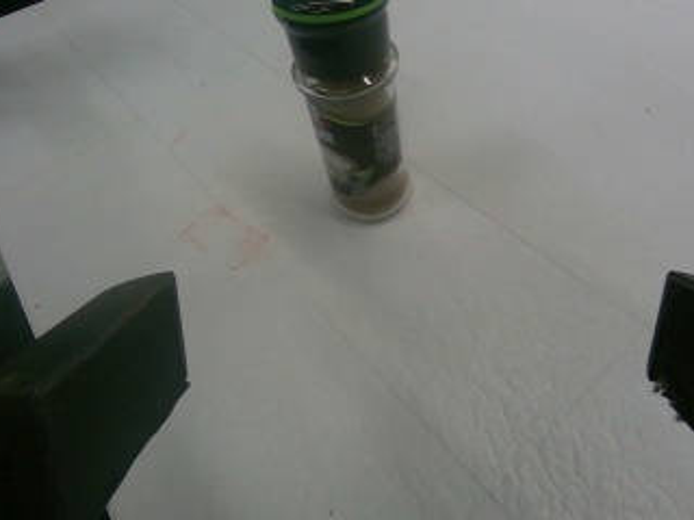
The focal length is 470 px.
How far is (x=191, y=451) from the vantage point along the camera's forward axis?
18.7 centimetres

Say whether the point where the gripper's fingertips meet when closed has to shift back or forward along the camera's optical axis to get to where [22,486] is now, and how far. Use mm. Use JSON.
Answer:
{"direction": "back", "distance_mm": 54}

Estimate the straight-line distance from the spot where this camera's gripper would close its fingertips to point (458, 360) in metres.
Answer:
0.089

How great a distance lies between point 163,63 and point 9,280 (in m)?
0.190

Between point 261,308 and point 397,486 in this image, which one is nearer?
point 397,486

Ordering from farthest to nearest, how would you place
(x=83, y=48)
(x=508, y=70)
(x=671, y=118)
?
(x=83, y=48)
(x=508, y=70)
(x=671, y=118)

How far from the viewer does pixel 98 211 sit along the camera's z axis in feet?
0.905

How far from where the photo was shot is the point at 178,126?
30.9cm

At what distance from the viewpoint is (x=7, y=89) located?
1.208 ft

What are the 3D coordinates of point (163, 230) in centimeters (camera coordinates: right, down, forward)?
(-9.8, -1.6, 25.8)

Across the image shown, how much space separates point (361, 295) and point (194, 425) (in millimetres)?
87

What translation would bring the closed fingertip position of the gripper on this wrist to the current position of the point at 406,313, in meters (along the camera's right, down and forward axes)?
(0.011, 0.017, 0.092)

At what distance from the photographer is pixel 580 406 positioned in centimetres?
16.9

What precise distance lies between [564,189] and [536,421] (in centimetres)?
11.7

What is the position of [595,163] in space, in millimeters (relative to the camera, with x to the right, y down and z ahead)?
(127, -49, 234)

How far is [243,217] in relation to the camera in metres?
0.254

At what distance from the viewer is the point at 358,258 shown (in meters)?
0.225

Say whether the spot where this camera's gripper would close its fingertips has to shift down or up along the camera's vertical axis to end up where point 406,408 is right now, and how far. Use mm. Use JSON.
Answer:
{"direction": "down", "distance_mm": 51}

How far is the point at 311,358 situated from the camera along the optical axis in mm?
200

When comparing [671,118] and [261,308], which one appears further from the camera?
[671,118]

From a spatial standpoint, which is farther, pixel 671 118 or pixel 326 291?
pixel 671 118

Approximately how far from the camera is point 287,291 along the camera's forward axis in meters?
0.222

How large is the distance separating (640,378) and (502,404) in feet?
0.174

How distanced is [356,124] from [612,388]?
14.1cm

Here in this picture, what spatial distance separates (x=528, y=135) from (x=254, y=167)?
0.507 ft

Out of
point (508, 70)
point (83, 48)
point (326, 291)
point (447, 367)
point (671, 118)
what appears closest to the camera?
point (447, 367)

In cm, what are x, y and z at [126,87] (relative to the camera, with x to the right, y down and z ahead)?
(-15.7, -12.4, 34.6)
